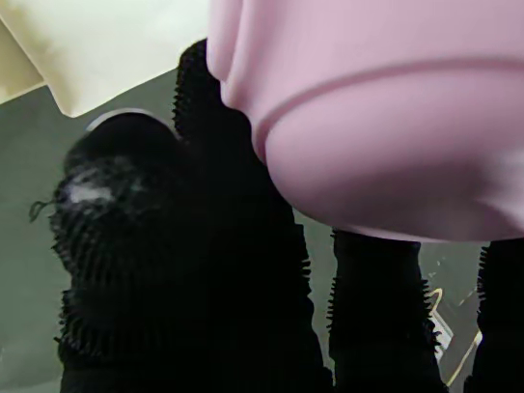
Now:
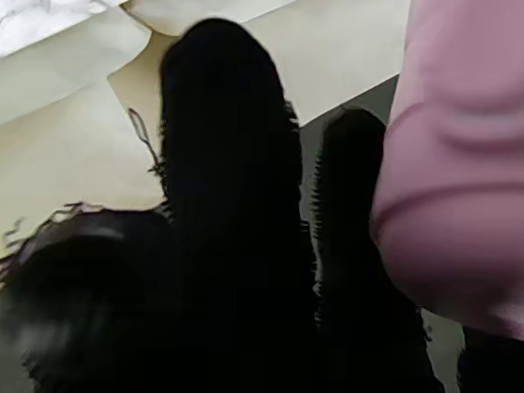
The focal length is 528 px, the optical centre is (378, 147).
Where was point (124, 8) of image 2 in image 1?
out of view
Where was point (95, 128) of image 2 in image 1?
out of view
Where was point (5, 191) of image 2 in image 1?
out of view
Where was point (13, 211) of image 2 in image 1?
out of view
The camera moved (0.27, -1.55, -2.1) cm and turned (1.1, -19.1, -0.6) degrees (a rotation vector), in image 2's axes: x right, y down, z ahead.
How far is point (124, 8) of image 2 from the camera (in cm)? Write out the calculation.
Same point in image 1: out of view, so can't triangulate
Depth ≈ 58.1 cm
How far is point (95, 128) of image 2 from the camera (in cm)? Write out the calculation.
Same point in image 1: out of view, so can't triangulate
Depth ≈ 55.8 cm
